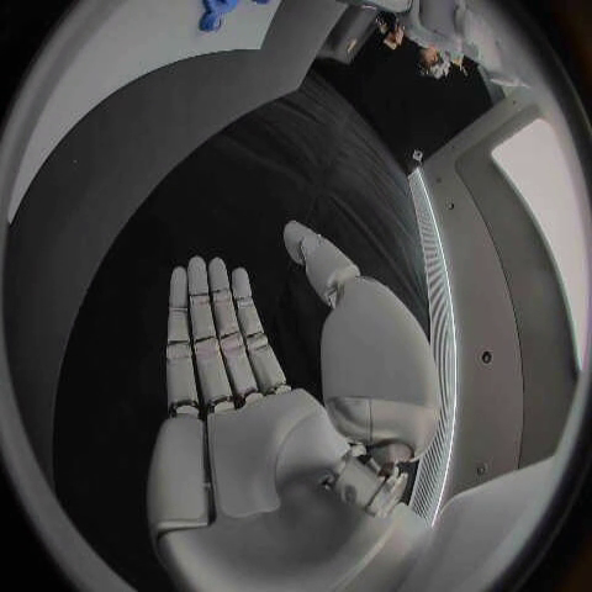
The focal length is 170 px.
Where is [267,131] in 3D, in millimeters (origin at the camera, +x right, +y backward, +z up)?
(-133, -731, 711)

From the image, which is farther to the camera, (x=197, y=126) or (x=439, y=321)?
(x=439, y=321)

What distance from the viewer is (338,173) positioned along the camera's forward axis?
93.0 centimetres

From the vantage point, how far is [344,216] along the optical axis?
0.83 meters

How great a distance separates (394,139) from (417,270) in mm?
1977

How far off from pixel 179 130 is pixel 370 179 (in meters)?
1.41

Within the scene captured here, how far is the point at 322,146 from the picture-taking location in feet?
3.08

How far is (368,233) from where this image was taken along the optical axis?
90.8 centimetres

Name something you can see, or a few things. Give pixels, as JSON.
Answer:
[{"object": "palm", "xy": [267, 407]}]

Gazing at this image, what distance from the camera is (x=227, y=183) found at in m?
0.55

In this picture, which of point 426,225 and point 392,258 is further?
point 426,225

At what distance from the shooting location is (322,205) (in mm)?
769

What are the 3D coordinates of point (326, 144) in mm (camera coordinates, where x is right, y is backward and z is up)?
(241, -965, 838)

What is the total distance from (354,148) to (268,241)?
1.25 m

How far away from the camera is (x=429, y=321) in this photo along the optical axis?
1.14 meters

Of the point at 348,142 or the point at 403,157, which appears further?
the point at 403,157

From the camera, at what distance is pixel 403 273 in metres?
1.04

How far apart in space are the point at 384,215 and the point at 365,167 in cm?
40.8
